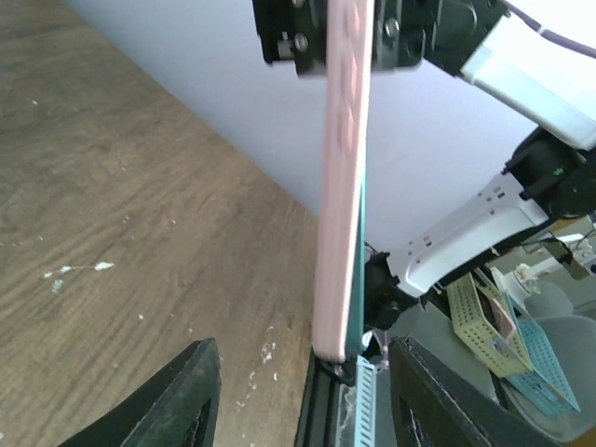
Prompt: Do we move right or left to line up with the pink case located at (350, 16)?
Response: Should be right.

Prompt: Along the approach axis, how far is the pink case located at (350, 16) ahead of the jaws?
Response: The pink case located at (350, 16): 0.045 m.

